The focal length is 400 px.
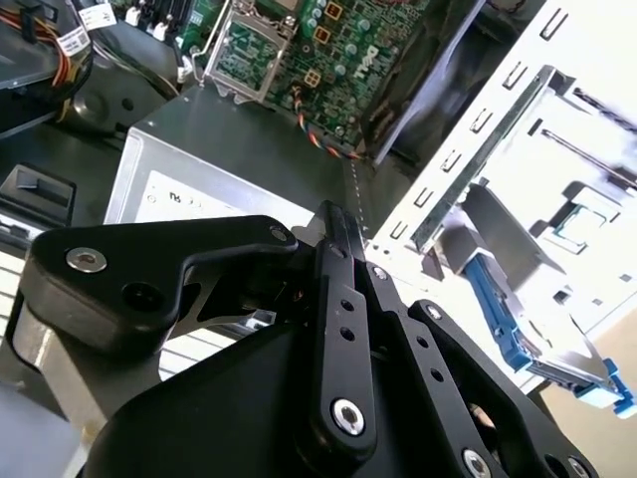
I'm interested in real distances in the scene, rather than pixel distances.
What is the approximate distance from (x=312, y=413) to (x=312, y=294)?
40mm

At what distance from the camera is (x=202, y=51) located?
1.002 feet

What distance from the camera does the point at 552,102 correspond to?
0.331 meters

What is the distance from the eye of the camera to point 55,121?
32.2 centimetres

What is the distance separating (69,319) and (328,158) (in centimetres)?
26.2

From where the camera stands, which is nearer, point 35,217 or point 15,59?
point 35,217

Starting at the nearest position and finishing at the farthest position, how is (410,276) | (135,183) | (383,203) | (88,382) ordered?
(88,382)
(135,183)
(383,203)
(410,276)

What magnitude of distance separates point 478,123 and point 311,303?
0.132m

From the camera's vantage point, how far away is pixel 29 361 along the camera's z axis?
0.073 metres

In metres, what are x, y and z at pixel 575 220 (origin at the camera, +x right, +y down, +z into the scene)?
(0.251, -0.017, 0.379)

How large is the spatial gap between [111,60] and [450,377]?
341mm

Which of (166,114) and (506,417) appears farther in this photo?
(166,114)

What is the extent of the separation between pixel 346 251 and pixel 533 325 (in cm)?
26.9

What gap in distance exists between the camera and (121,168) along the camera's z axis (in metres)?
0.210

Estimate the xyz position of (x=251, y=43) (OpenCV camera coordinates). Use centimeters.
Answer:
(-5.2, -15.2, 30.6)

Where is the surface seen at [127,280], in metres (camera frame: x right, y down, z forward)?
(-0.034, 0.008, 0.071)

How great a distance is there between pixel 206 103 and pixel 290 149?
0.066m

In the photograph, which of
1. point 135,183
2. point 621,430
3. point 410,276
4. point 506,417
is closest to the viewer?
point 506,417

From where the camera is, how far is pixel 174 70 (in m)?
0.320

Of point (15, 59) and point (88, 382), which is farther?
point (15, 59)

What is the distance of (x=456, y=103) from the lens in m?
0.188

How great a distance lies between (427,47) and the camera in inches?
8.49

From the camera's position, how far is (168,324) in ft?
0.225
